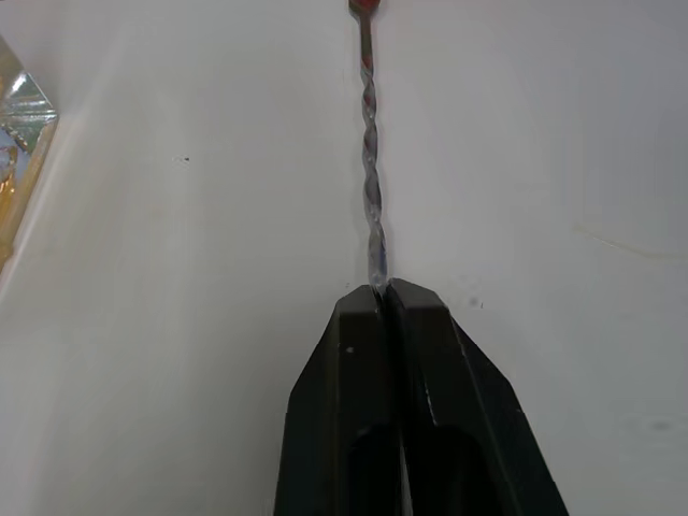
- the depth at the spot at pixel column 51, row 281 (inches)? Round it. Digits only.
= 4
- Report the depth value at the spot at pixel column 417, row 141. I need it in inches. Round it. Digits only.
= 5
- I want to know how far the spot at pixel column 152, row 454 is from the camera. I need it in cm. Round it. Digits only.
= 9
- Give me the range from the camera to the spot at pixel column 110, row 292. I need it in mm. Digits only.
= 109
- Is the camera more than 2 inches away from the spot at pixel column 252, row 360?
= yes
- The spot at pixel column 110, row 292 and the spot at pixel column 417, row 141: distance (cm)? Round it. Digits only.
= 10
